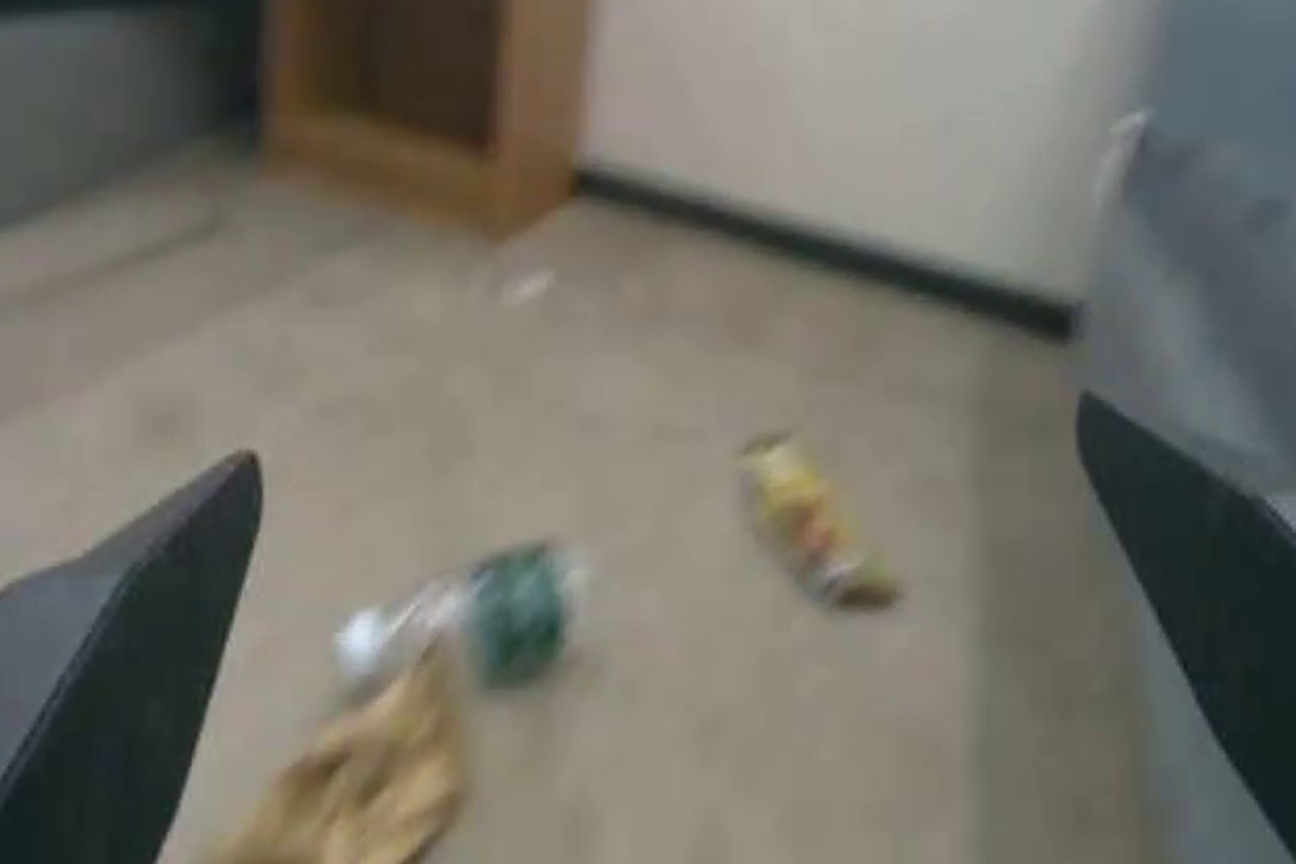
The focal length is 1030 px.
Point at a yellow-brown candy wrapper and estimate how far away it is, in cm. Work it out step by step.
Position in the image: (813, 521)
Endpoints: (750, 444), (863, 609)
Size in pixels = sqrt((863 - 750)^2 + (609 - 444)^2) = 200 px
Actual size: about 18.9 cm
Distance from the camera = focal length * actual size / size in pixels = 1030 * 18.9 / 200 = 97.3 cm
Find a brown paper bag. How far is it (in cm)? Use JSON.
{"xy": [340, 817], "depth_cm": 52.1}
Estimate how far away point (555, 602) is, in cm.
69.0
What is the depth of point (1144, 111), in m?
1.30
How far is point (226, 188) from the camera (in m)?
1.49
